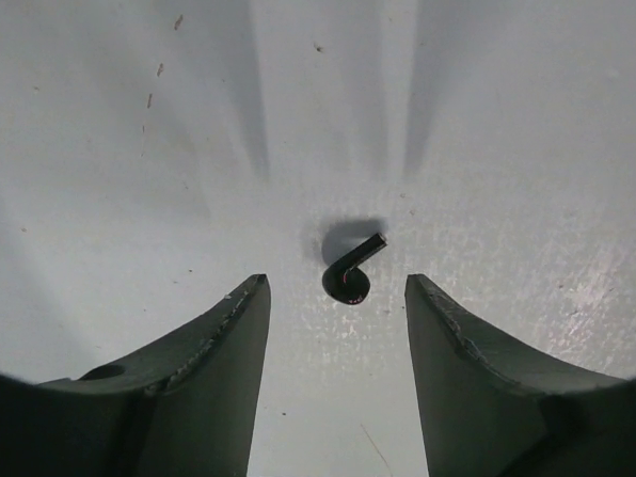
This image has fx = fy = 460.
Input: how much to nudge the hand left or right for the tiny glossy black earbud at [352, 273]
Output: 0.006 m right
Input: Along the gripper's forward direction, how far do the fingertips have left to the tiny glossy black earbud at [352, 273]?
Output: 0.023 m
